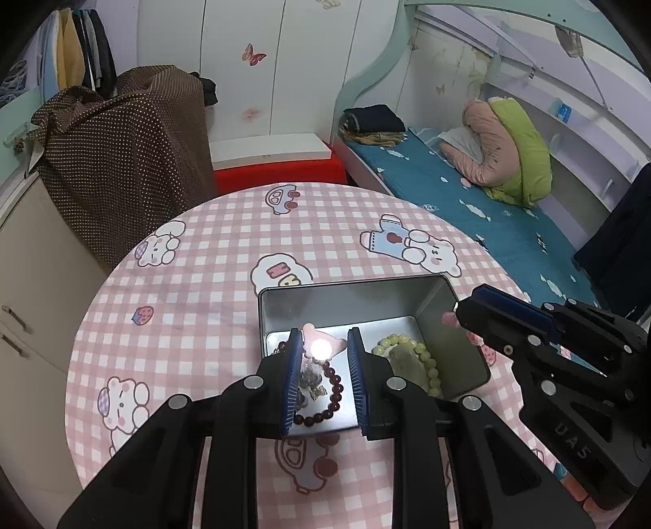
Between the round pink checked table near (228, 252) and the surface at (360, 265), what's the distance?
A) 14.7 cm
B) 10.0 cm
A
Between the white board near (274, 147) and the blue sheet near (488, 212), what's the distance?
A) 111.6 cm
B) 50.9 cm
A
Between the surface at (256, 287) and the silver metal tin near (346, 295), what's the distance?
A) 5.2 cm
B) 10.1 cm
B
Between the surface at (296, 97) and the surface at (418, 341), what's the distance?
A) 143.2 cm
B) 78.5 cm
A
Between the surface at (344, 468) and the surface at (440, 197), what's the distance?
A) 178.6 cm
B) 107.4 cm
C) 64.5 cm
B
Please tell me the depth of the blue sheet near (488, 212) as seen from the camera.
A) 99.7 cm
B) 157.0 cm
A
